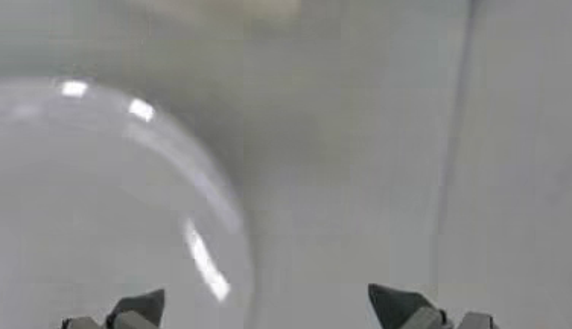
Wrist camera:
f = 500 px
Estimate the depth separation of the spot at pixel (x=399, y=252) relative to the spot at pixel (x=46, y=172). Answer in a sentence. The distance from the camera to the spot at pixel (x=399, y=252) minus the distance to the spot at pixel (x=46, y=172) comes out to 0.136 meters.
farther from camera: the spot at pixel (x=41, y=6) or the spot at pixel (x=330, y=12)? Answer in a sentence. Of the spot at pixel (x=41, y=6) and the spot at pixel (x=330, y=12), the camera is farther from the spot at pixel (x=330, y=12).
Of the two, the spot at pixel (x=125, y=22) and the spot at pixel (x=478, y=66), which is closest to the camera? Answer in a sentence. From the camera's viewpoint, the closer of the spot at pixel (x=125, y=22) and the spot at pixel (x=478, y=66) is the spot at pixel (x=125, y=22).
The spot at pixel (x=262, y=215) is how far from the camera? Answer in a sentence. From where the picture was taken, the spot at pixel (x=262, y=215) is about 0.458 meters away.
